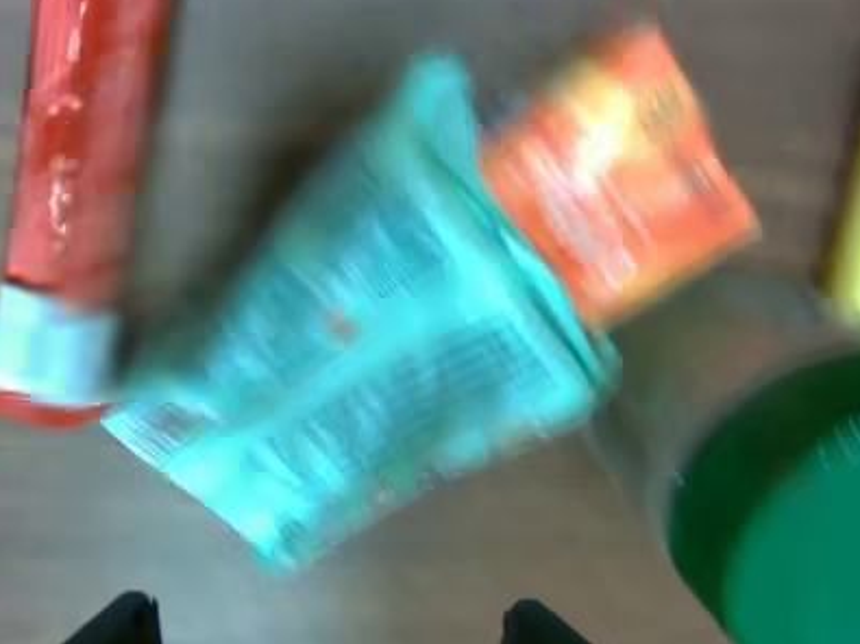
If I'm looking into the lens and want the teal packet at (x=390, y=355) moved next to the green-lidded jar at (x=819, y=455), do I move it to my right or left? Return JSON. -> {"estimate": "left"}
If this photo were rotated 90 degrees clockwise, would the green-lidded jar at (x=819, y=455) be below or above the teal packet at (x=390, y=355)? Return JSON. -> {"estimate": "below"}
If a plan requires the red tube at (x=42, y=373) to be right of the gripper in the camera view, is that requirement met? Return JSON. -> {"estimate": "no"}
If the picture were rotated 90 degrees to the right, would the red tube at (x=42, y=373) sit below or above the orange pack at (x=617, y=192)? Return JSON. -> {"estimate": "above"}
Would a gripper starting at the left edge of the image have less or more risk of hitting the orange pack at (x=617, y=192) than one at the right edge? Return JSON. -> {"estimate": "less"}
